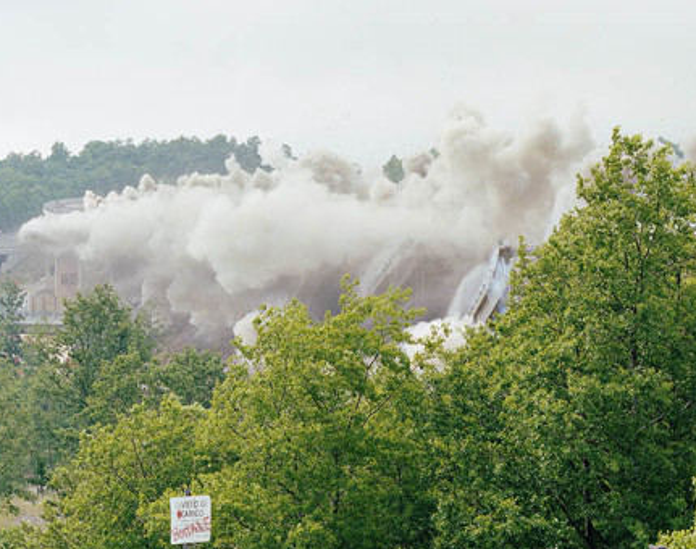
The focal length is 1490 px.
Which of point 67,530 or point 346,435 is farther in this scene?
point 67,530

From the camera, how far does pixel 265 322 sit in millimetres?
46207

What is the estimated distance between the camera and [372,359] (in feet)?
149

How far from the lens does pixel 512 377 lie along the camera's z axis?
41271mm

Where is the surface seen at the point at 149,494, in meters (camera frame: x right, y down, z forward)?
(-7.13, 7.92, 53.09)

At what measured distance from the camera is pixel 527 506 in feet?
129

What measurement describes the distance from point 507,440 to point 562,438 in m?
2.63

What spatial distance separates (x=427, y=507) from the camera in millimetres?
42725

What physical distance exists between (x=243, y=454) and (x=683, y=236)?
14.2 meters

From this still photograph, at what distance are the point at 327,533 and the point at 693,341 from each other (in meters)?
11.2

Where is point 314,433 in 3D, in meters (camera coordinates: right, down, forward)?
(-0.98, 4.53, 42.38)

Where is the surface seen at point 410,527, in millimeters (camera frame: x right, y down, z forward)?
(1773, 7176, 42414)

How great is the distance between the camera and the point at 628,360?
40.2 meters

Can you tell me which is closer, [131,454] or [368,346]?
[368,346]

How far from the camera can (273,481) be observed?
42747 millimetres

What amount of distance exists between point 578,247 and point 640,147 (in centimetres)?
327

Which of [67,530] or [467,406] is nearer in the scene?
[467,406]

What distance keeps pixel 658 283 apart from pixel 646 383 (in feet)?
10.4

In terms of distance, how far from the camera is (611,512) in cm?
3791

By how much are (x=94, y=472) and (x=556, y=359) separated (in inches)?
843

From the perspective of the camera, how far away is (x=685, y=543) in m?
28.6
